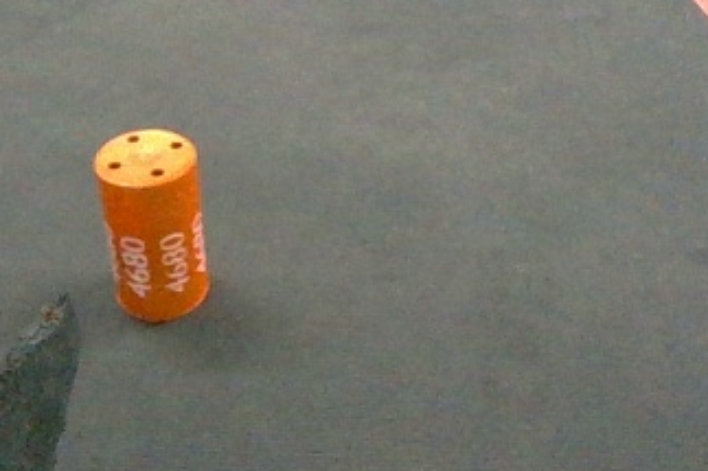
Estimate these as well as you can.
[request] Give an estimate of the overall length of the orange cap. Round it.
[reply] 9 cm
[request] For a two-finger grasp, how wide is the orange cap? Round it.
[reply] 4 cm
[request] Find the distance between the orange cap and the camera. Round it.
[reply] 38 cm
